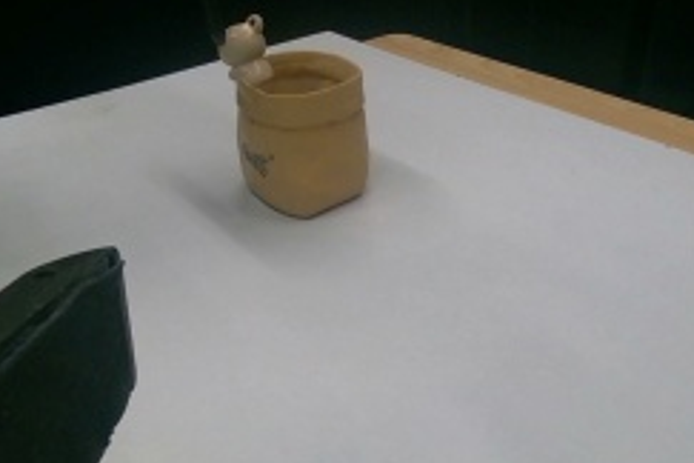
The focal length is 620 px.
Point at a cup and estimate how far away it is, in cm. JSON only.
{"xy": [304, 135], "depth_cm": 34.1}
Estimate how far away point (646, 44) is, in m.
1.51
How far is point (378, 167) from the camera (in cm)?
42.1
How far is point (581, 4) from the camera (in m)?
1.52
